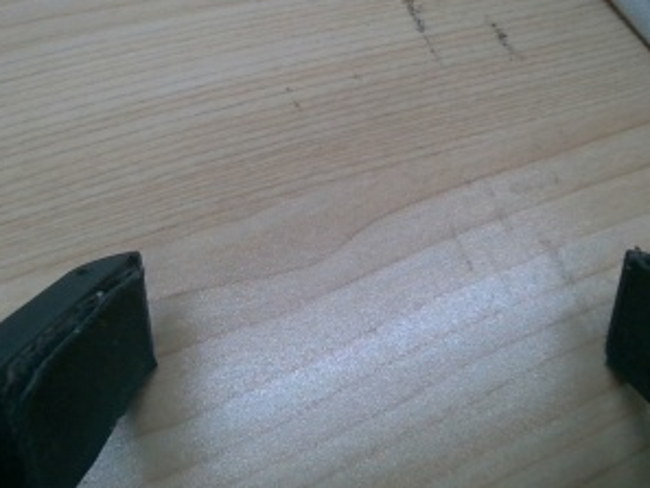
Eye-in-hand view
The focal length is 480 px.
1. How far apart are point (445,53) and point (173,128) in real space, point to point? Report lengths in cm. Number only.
7.9
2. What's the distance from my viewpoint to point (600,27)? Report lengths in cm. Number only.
14.0
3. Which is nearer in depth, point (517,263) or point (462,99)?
point (517,263)
